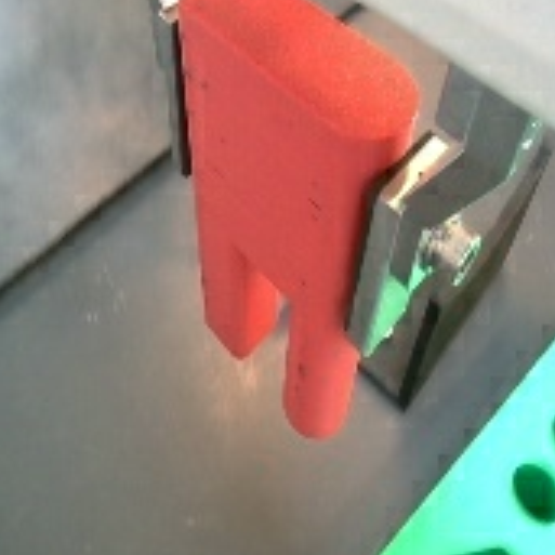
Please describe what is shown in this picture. A gripper holds a red, two-pronged piece above a grey surface, with part of a bright green object with holes visible in the lower right corner.
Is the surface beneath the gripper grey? Yes, the surface beneath the gripper is grey.
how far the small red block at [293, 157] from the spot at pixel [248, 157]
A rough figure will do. About 2cm
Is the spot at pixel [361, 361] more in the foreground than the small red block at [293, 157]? No
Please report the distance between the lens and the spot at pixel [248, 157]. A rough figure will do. About 14cm
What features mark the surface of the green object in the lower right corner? Dark round holes
